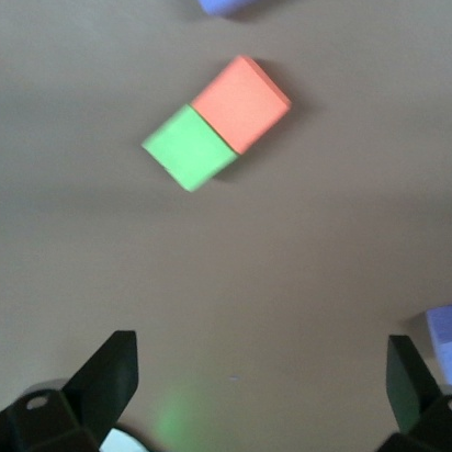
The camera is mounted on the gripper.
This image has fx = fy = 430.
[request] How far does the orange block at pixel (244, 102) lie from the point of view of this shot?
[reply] Approx. 0.371 meters.
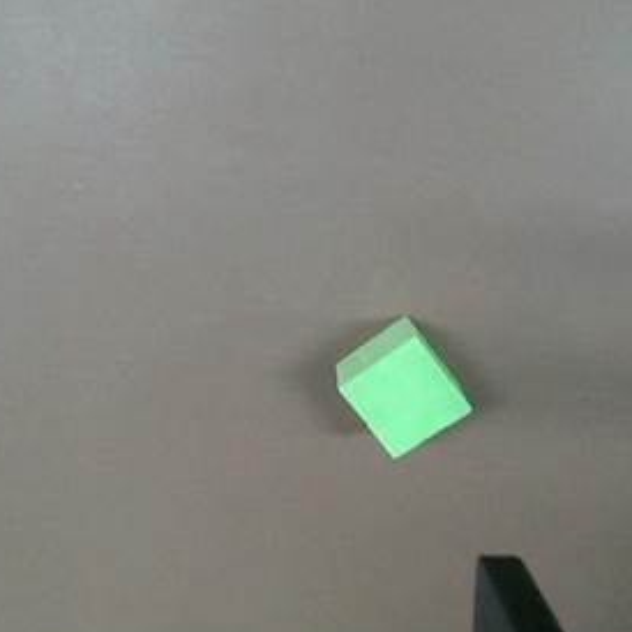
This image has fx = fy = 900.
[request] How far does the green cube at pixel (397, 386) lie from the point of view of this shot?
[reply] Approx. 0.560 meters.
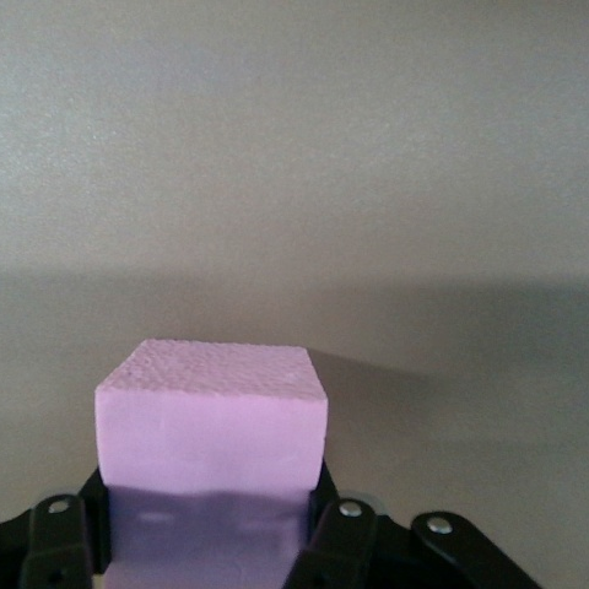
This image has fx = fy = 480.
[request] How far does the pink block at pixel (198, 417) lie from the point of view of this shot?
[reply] Approx. 0.116 meters.
